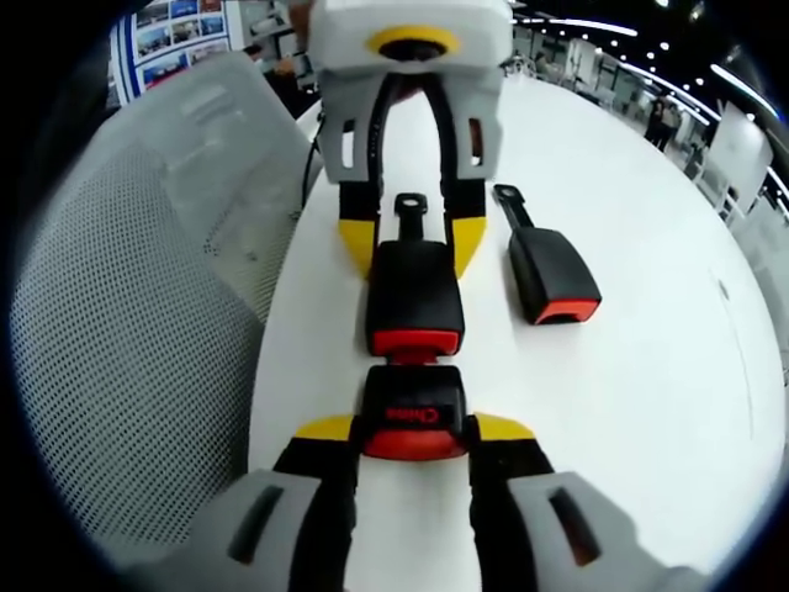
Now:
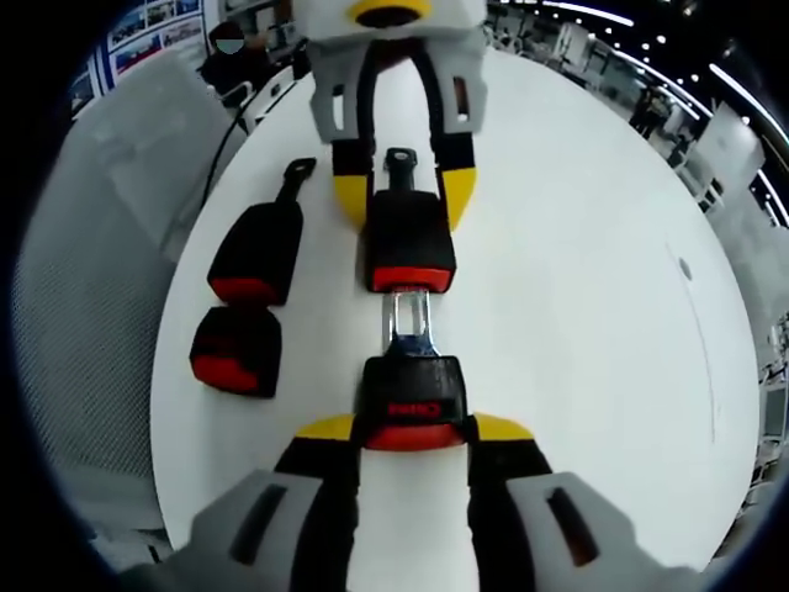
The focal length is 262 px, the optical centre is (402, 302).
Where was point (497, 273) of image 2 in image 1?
[610, 314]
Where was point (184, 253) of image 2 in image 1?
[280, 286]
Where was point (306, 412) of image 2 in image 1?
hidden
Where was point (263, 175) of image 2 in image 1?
hidden
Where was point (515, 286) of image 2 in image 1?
[623, 325]
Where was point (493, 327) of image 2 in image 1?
[616, 362]
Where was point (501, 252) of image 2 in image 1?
[609, 294]
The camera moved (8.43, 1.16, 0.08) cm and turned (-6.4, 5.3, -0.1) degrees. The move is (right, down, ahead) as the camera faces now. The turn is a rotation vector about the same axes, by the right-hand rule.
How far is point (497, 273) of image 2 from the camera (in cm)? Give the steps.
Same point in image 1: (610, 314)
Lens distortion: too large to triangulate
Depth ≈ 17.4 cm
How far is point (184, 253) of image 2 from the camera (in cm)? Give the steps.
Same point in image 1: (280, 286)
Lens distortion: too large to triangulate
Depth ≈ 16.6 cm
